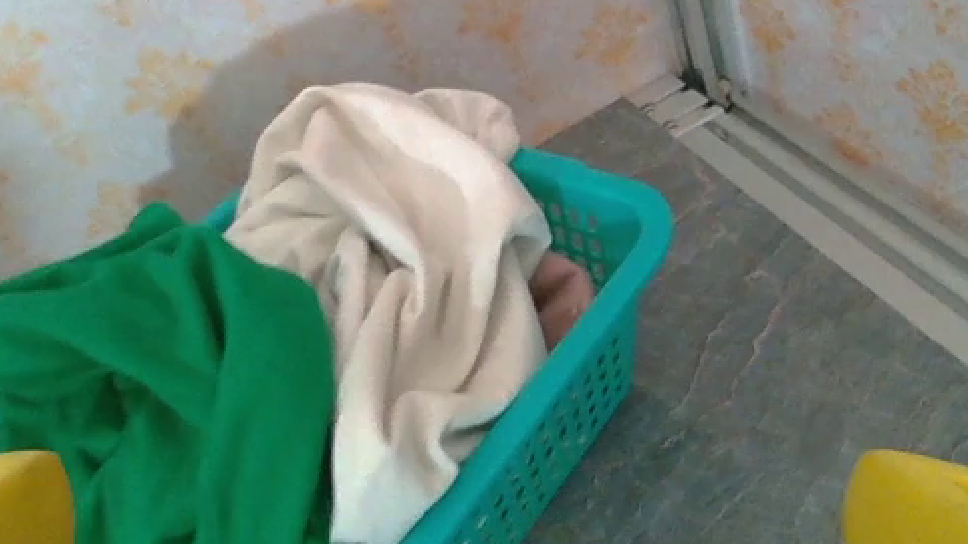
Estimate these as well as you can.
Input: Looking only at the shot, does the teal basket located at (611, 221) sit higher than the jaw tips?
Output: yes
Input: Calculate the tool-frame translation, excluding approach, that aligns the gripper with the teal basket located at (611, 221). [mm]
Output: right: 69, down: 88
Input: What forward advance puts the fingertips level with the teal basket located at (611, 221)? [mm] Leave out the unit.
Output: 235
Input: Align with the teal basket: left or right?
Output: right
